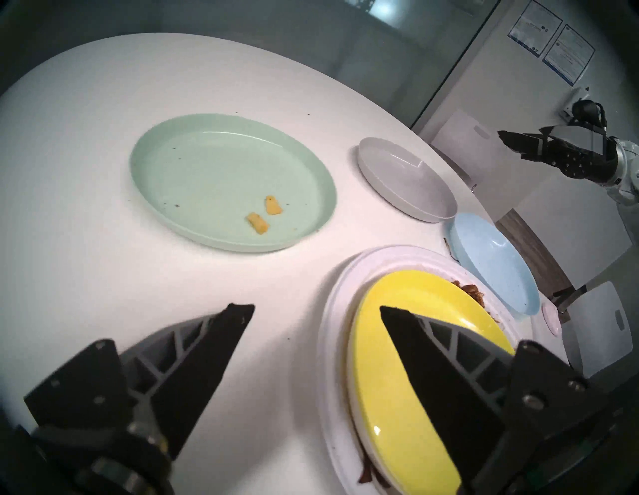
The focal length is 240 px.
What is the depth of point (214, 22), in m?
0.55
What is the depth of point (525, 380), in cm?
5.2
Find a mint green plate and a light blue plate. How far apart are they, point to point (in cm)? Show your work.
Mint green plate: pixel (205, 171), depth ≈ 22.0 cm
Light blue plate: pixel (482, 250), depth ≈ 36.4 cm
Gap in the image plane ≈ 37.6 cm
Depth gap = 36.4 - 22.0 = 14.4 cm
Total distance = sqrt(gap in the image plane^2 + depth gap^2) = sqrt(37.6^2 + 14.4^2) = 40.3 cm
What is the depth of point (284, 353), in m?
0.15
